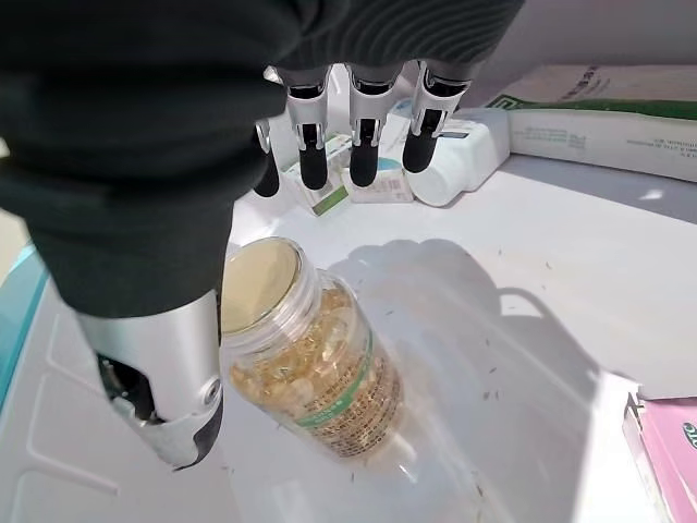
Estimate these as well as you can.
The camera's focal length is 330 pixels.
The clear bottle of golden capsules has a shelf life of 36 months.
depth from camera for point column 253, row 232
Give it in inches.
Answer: 11.6
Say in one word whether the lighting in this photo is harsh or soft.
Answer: Harsh
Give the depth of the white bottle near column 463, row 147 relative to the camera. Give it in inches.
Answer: 9.2
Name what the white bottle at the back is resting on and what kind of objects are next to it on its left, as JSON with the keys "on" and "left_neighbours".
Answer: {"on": "white surface", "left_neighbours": "small boxes"}
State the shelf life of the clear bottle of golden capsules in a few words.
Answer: 36 months
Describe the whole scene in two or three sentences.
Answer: A black and silver robotic hand reaches over a white surface in strong light, casting a large shadow. Beneath it is a clear bottle filled with golden capsules, with a green band and printed text on its side. A white bottle and several boxes sit around the edges, including a pink one at the lower right.
